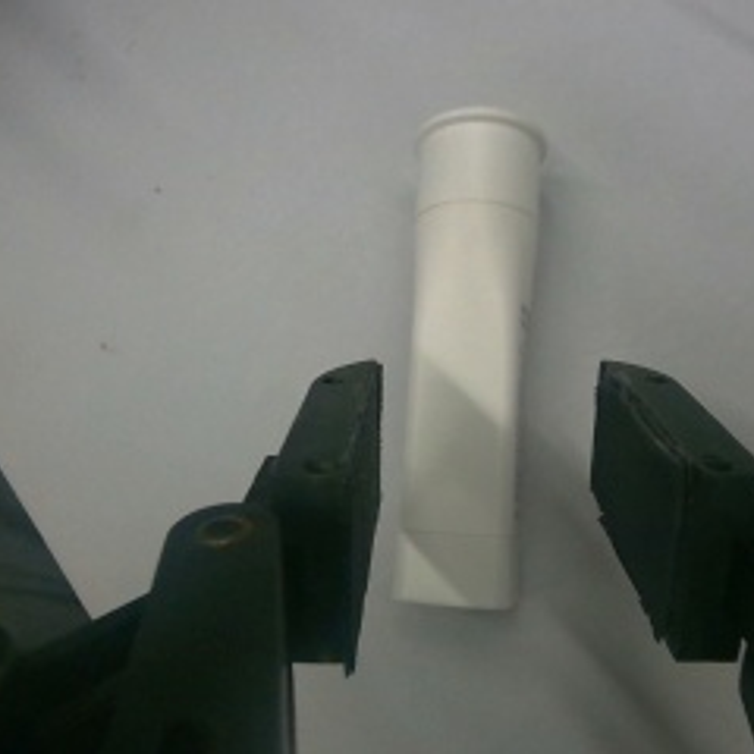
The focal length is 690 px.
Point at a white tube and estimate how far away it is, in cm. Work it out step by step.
Pixel: (472, 359)
Endpoints: (455, 604), (484, 108)
Span in the image = √((484 - 455)² + (604 - 108)²) = 497 px
Real span ≈ 9.4 cm
Depth = focal length · real span / span in the image = 690 · 9.4 / 497 = 13.1 cm
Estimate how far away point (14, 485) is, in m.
0.162
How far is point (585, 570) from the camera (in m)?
0.129
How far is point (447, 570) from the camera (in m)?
0.124
